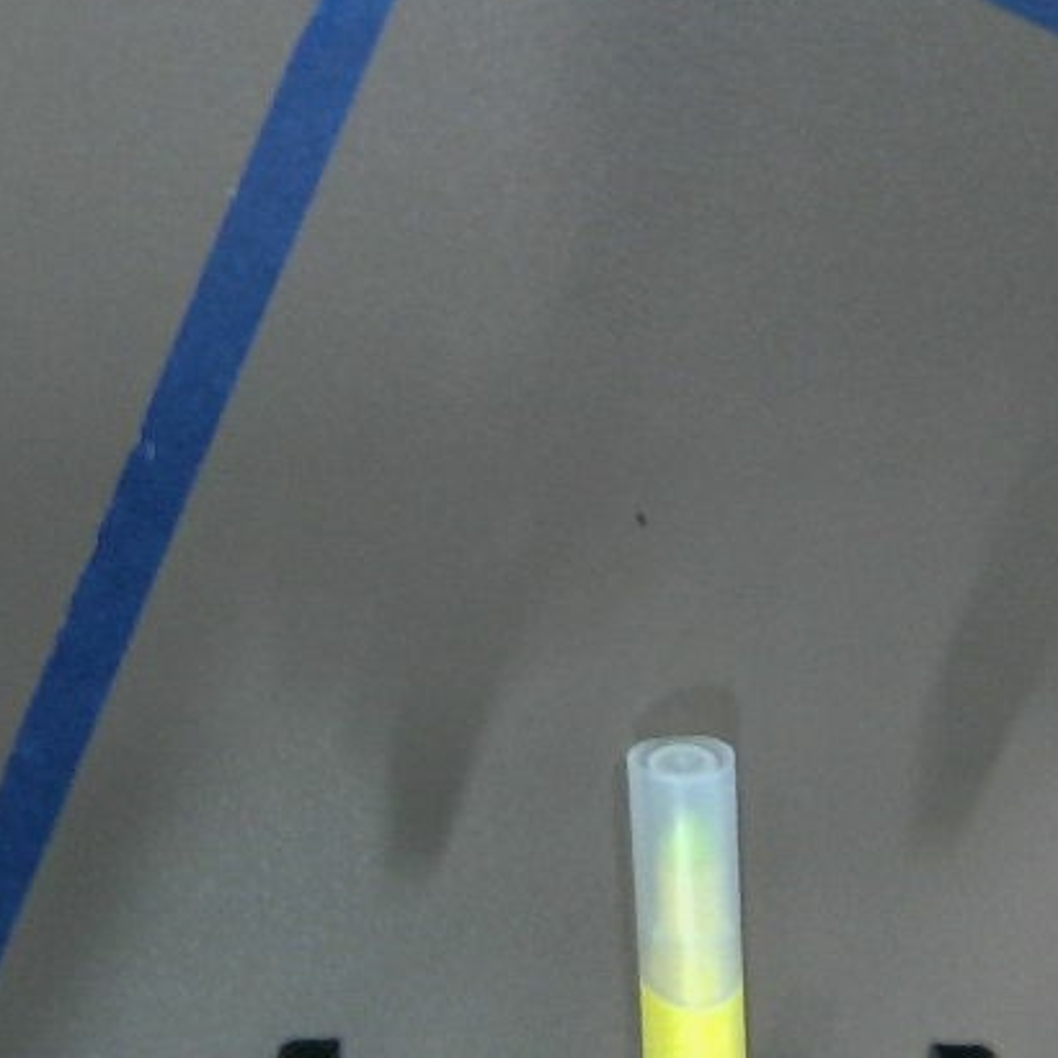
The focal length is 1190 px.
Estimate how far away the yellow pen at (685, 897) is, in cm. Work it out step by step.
True size ≈ 1.5 cm
Edges: (635, 899), (738, 895)
Size in the image = √((738 − 635)² + (899 − 895)²) = 103 px
Distance from the camera = focal length × true size / size in the image = 1190 × 1.5 / 103 = 17.3 cm
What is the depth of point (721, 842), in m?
0.174
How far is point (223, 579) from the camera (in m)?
0.174
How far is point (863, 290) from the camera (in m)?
0.172
